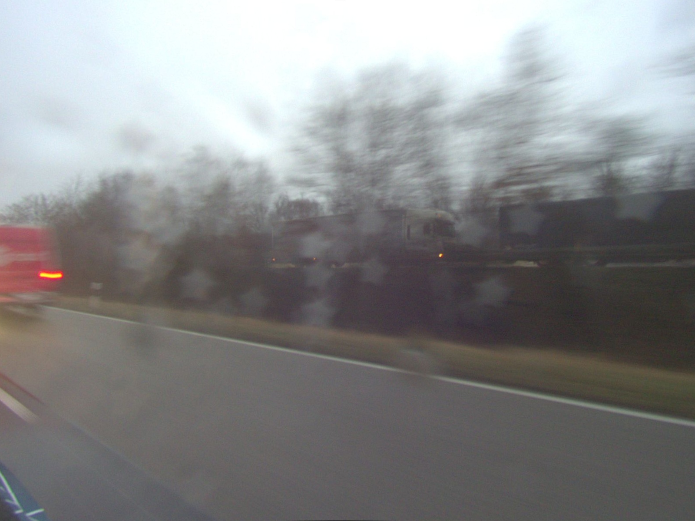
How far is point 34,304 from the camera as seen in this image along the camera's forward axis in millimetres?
10580

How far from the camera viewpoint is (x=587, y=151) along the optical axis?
9.52 metres

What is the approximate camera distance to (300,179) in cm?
1765

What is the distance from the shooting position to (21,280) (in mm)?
10405

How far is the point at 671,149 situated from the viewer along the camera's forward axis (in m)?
11.6

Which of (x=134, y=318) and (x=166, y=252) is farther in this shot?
(x=166, y=252)

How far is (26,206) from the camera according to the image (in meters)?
50.1

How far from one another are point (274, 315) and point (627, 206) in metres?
10.5

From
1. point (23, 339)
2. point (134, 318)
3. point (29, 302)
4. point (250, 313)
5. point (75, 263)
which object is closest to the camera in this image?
point (23, 339)

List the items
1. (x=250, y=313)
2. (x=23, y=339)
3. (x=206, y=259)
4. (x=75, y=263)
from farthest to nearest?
(x=206, y=259) → (x=250, y=313) → (x=75, y=263) → (x=23, y=339)

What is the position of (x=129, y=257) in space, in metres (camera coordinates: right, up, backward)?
(-11.97, 0.17, -23.70)

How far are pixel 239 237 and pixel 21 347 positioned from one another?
7.96 m

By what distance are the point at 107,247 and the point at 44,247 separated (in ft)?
54.4

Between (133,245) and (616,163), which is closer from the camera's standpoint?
(616,163)

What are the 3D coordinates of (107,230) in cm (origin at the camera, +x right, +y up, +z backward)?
(-1470, 177, -2645)

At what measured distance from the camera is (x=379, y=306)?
12.5 metres

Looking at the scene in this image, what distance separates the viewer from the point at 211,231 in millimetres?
17965

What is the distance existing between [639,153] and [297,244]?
10.2 metres

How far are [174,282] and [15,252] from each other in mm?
9217

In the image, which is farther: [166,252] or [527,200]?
[166,252]

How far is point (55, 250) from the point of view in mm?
11067

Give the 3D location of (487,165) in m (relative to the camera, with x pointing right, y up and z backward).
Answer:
(4.57, 3.03, -14.23)

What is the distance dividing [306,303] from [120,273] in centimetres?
1254
